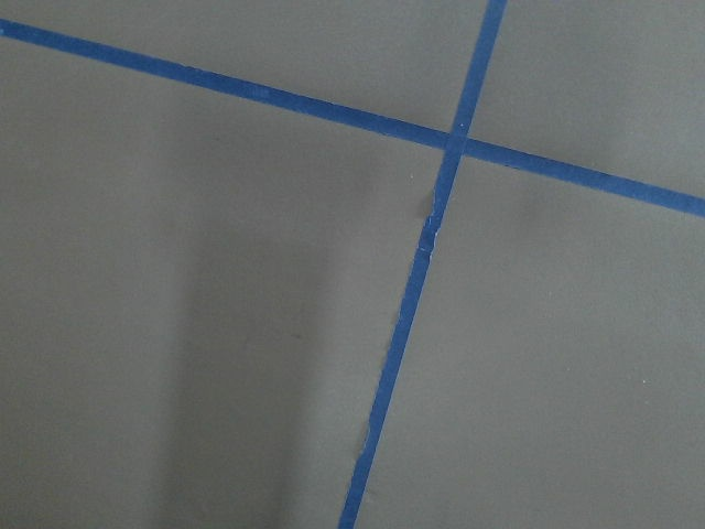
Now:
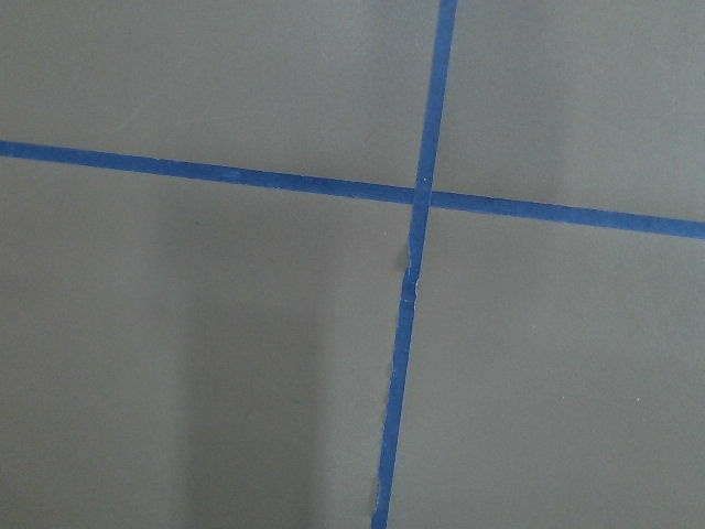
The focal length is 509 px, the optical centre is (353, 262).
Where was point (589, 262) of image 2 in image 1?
[619, 235]
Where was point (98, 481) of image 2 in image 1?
[89, 387]
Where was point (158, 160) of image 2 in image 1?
[184, 66]
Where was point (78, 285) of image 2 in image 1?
[88, 188]
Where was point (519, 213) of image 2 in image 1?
[555, 174]
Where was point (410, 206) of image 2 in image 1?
[442, 151]
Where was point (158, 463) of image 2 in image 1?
[150, 378]
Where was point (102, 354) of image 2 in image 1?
[106, 262]
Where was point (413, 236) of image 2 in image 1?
[440, 183]
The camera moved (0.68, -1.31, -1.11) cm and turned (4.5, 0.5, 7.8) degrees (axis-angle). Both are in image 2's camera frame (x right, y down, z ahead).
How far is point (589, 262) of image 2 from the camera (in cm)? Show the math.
Match in image 1: (619, 235)
Lens distortion: small
Without the rotation = (619, 235) rotated by (-4.5, -0.5, -7.8) degrees = (609, 240)
Disparity in y = 240 − 262 = -22 px
Pixels from centre = 240 − 262 = -22 px
Depth = (focal length × move down − pixels from centre × move ahead) / disparity = (509 × (-1.31) − (-22) × (-1.11)) / (-22) = (-666.79 − 24.42) / (-22) = -691.21 / (-22) = 31.4 cm
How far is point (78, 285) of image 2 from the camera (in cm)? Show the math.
Match in image 1: (88, 188)
Lens distortion: small
Without the rotation = (88, 188) rotated by (-4.5, -0.5, -7.8) degrees = (79, 265)
Disparity in y = 265 − 285 = -20 px
Pixels from centre = 265 − 262 = 3 px
Depth = (focal length × move down − pixels from centre × move ahead) / disparity = (509 × (-1.31) − 3 × (-1.11)) / (-20) = (-666.79 − (-3.33)) / (-20) = -663.46 / (-20) = 33.2 cm
